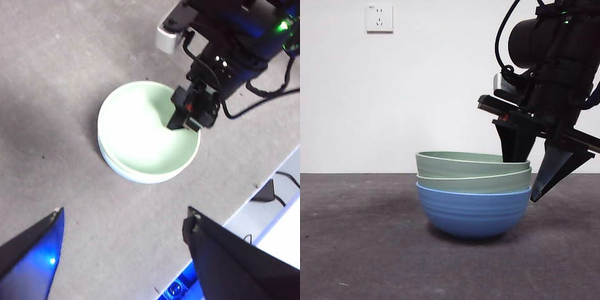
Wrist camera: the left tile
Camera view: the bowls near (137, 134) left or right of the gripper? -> right
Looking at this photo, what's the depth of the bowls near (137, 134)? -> 0.442 m
